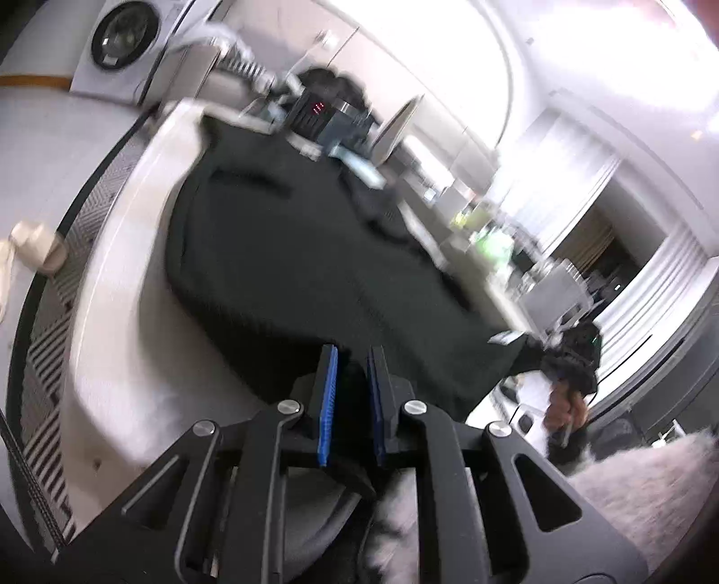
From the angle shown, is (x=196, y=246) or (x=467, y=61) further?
(x=467, y=61)

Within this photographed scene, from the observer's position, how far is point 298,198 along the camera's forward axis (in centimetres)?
41.6

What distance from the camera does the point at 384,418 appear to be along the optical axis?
0.07m

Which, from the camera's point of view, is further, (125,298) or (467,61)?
(467,61)

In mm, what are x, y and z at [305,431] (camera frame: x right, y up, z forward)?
(-13, -42, 69)

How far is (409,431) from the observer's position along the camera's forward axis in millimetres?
70

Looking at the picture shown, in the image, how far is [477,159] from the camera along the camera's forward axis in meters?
3.44

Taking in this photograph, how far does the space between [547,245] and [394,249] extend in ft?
12.06

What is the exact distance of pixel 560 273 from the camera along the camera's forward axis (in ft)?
2.38

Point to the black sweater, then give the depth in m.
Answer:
(292,252), 0.316 m

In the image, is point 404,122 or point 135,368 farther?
point 404,122

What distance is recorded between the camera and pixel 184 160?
307 millimetres

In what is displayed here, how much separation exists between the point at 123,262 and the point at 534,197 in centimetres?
435.8

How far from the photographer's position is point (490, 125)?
3.11 metres

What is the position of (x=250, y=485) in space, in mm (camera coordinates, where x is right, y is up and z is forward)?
(-23, -45, 46)

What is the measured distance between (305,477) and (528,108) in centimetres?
479.3

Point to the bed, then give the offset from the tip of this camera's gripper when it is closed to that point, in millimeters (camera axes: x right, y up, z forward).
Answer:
(117, 288), offset (-179, 30, 23)

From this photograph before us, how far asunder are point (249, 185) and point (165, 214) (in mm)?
151

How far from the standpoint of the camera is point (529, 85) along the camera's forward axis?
2.62 meters
